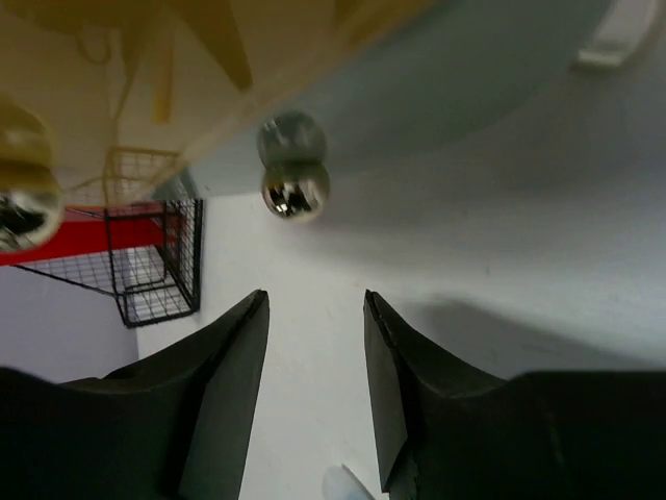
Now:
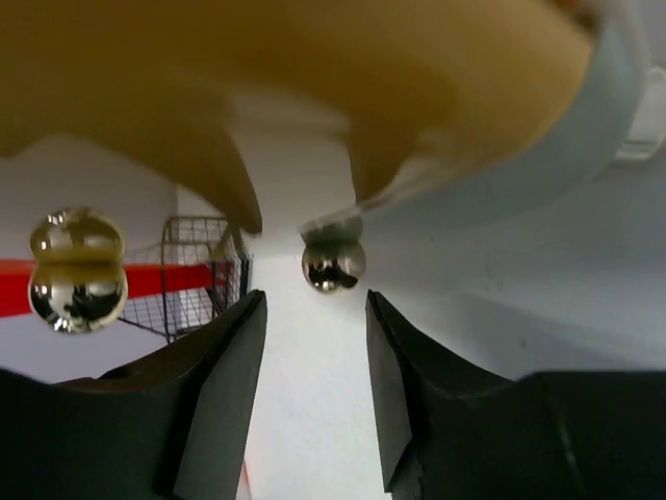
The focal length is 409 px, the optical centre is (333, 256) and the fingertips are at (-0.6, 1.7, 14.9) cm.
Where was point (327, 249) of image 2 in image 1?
[288, 170]
